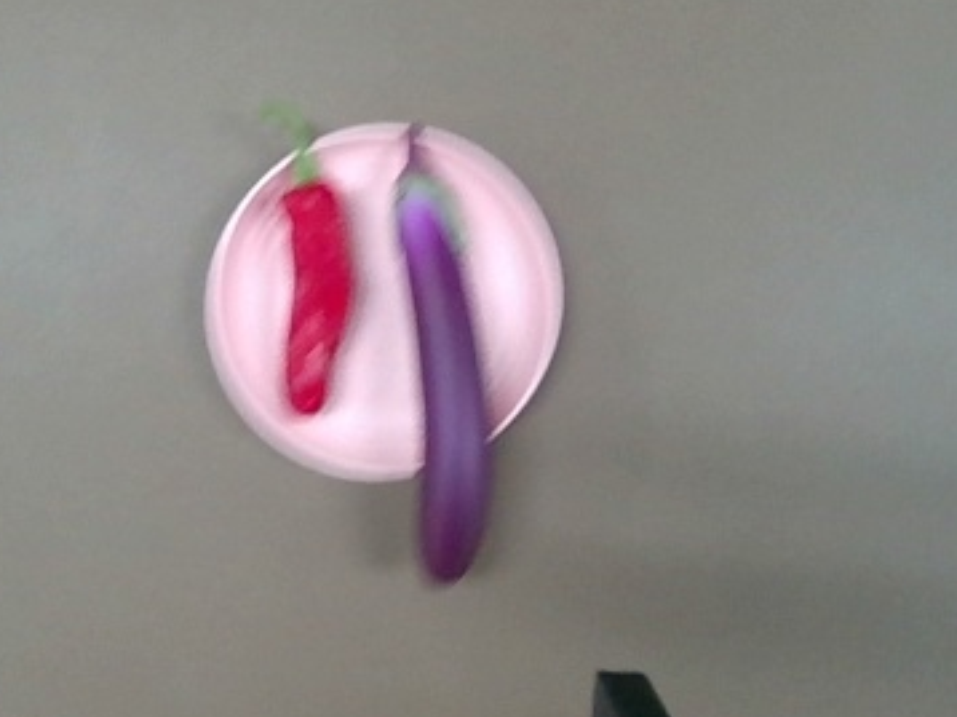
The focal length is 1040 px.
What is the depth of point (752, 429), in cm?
60.7
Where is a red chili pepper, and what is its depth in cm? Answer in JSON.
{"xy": [324, 282], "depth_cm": 57.5}
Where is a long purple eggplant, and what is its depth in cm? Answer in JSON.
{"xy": [455, 397], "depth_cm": 53.9}
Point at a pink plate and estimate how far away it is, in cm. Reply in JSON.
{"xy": [364, 437], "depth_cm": 60.8}
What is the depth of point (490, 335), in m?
0.61
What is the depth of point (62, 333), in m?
0.62
